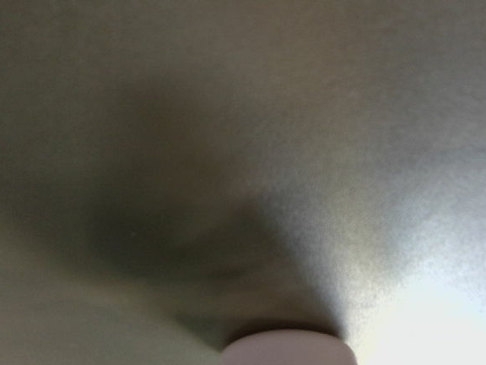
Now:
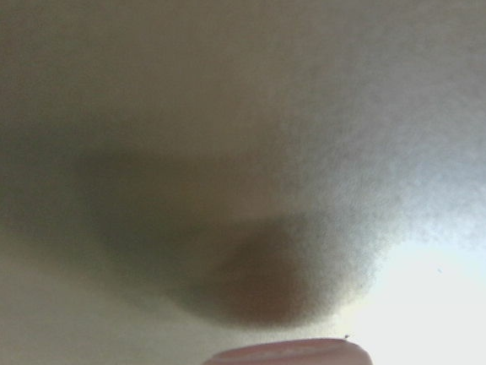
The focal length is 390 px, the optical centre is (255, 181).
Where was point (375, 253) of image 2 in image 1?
[364, 325]
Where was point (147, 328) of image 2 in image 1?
out of view
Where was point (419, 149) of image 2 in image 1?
[384, 273]
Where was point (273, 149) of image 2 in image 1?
[297, 273]
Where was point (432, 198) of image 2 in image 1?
[397, 295]
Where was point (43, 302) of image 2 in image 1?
[128, 353]
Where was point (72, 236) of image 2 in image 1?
[164, 315]
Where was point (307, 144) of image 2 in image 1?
[317, 271]
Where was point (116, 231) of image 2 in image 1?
[193, 312]
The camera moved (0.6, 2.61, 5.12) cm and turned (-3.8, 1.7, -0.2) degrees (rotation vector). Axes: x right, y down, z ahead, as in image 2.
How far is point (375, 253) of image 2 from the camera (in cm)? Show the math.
Match in image 1: (364, 325)
Lens distortion: small
Corrected for the turn = (364, 325) rotated by (3.8, -1.7, 0.2) degrees = (349, 296)
Shift in y = 296 - 253 = 43 px
Pixels from centre = 296 - 181 = 115 px
Depth = (focal length * move down - pixels from centre * move ahead) / shift = (390 * 2.61 - 115 * 5.12) / 43 = (1017.9 - 588.8) / 43 = 429.1 / 43 = 10.0 cm
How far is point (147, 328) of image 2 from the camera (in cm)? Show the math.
Match in image 1: out of view, so can't triangulate
Depth by eye: about 14.4 cm
